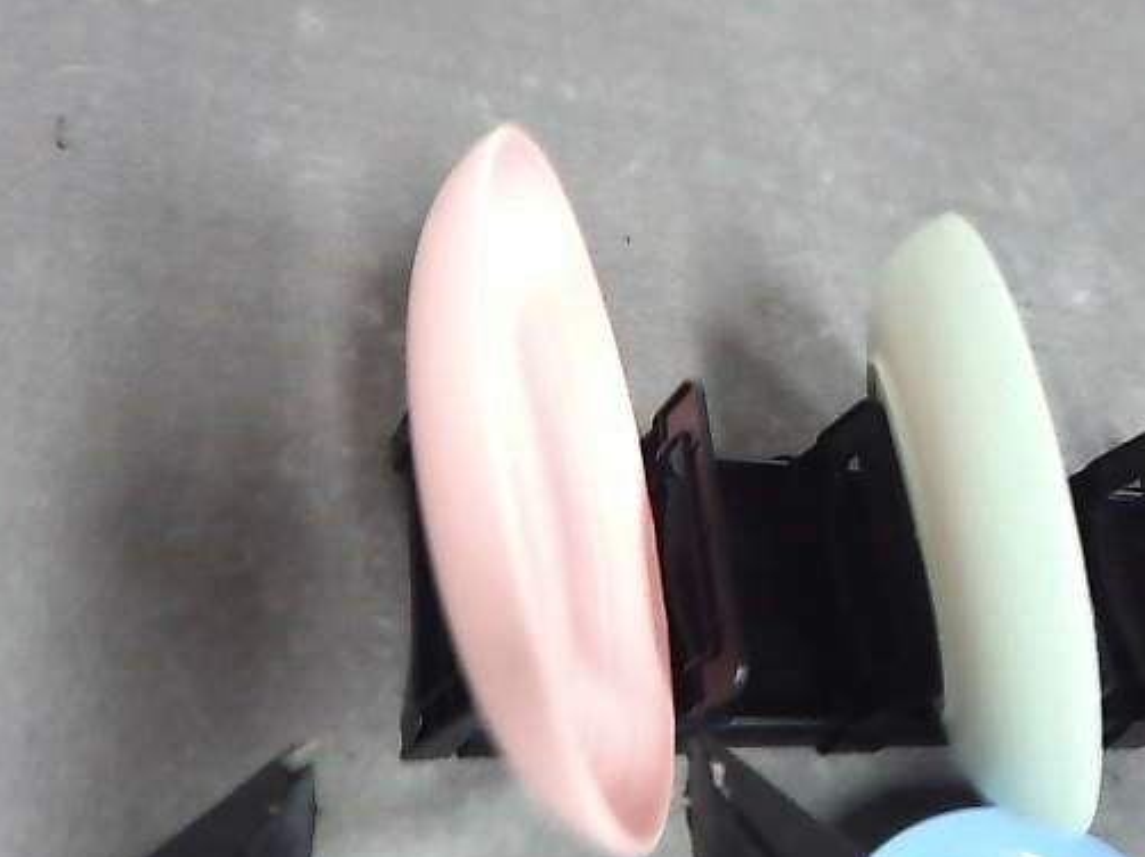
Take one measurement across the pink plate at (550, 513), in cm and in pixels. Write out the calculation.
True span ≈ 16.7 cm
Opposite edges: (476, 147), (589, 837)
Apparent span = sqrt((589 - 476)^2 + (837 - 147)^2) = 699 px
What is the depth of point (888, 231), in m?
0.521
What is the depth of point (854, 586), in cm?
39.1
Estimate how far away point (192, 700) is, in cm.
32.9
